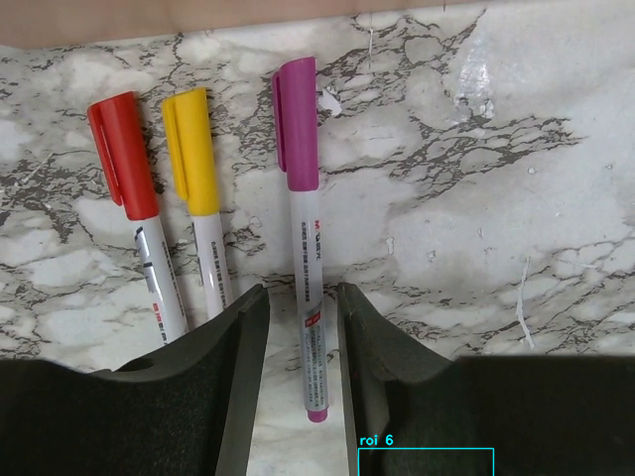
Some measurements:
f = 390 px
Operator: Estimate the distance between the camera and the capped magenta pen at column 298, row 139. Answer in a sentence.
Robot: The estimated depth of the capped magenta pen at column 298, row 139 from the camera is 126 millimeters.
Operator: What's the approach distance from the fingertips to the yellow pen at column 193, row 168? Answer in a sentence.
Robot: In the pointing direction, the distance still to close between the jaws and the yellow pen at column 193, row 168 is 20 millimeters.
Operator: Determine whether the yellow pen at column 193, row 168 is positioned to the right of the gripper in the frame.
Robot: No
